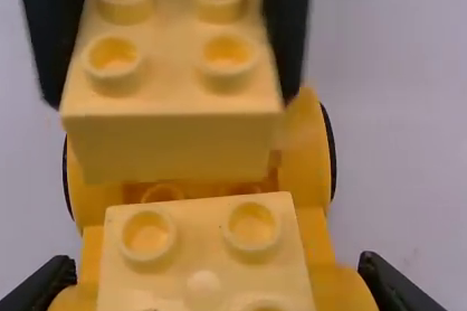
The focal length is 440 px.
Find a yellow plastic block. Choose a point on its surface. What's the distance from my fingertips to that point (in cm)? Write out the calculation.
Where the fingertips would meet: at (214, 280), depth ≈ 9.5 cm
Yellow plastic block: at (206, 301), depth ≈ 6.4 cm
Ahead = object depth - fingertip depth = 6.4 - 9.5 = -3.1 cm
Right of the fingertips ≈ -0.1 cm
Down from the fingertips ≈ -0.8 cm
Total distance = √(ahead² + right² + down²) = √((-3.1)² + (-0.1)² + (-0.8)²) = 3.2 cm
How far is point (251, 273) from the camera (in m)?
0.066
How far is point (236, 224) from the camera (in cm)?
7.2
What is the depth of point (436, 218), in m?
0.112
